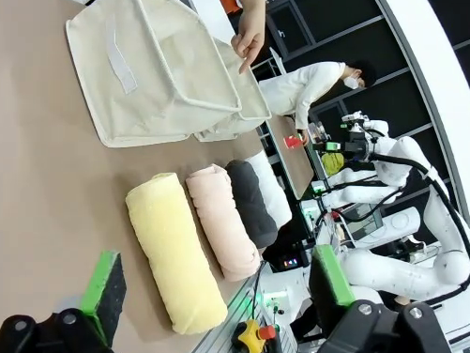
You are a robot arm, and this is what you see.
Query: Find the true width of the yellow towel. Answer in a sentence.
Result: That'd be about 74 mm.
